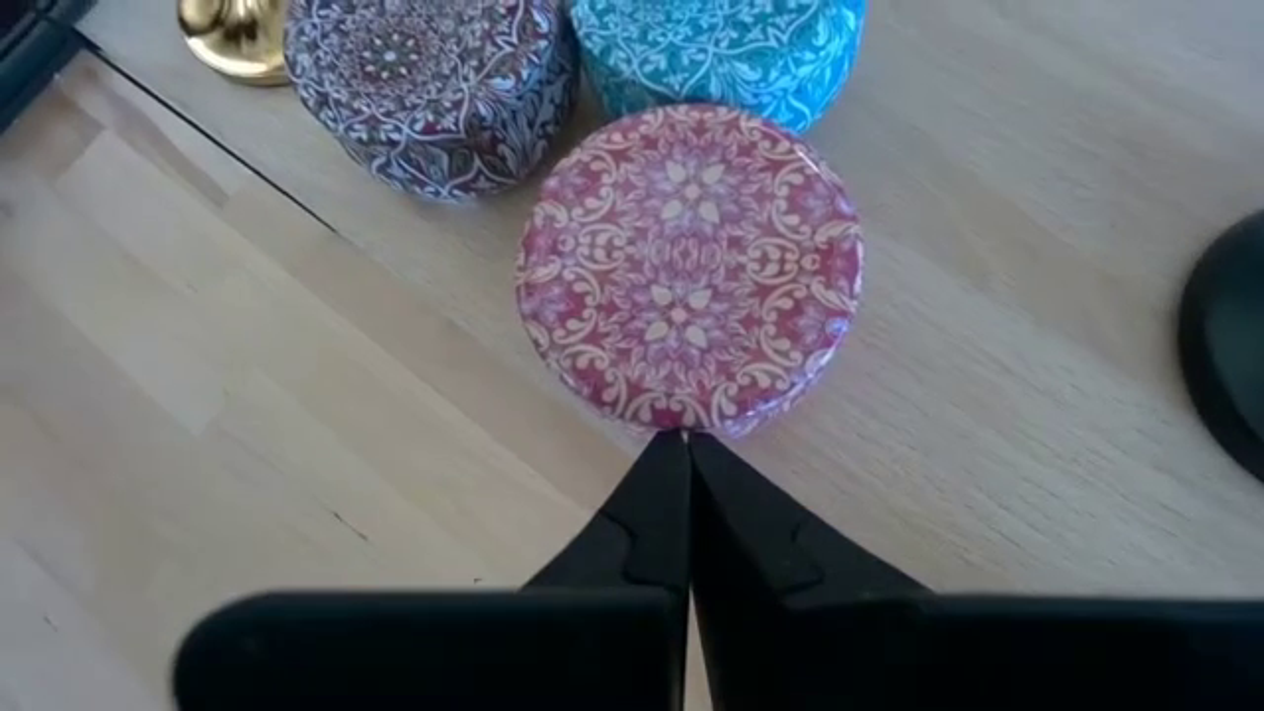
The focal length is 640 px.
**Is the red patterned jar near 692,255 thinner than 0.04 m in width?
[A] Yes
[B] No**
B

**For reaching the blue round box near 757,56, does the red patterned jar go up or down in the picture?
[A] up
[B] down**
A

